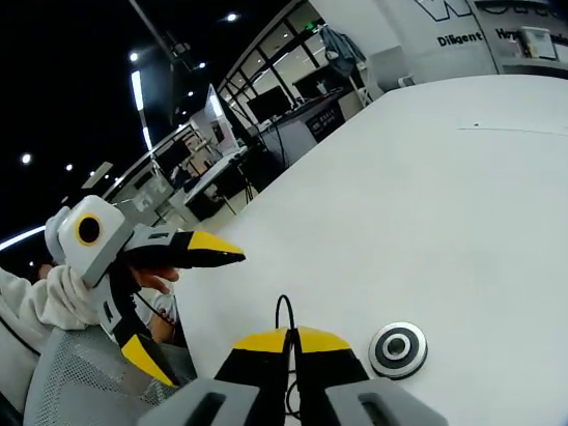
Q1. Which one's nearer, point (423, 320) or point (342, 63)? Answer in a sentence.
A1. Pretty sure it's point (423, 320).

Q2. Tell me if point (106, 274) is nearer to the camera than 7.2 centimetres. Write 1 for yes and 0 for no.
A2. 0

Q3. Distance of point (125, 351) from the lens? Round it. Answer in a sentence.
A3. I'd say 10 centimetres.

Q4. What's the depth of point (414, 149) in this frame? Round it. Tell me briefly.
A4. Maybe 33 centimetres.

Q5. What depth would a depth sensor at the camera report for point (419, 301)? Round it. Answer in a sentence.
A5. It's roughly 14 centimetres from the lens.

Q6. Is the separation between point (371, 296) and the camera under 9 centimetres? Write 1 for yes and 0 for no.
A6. 0

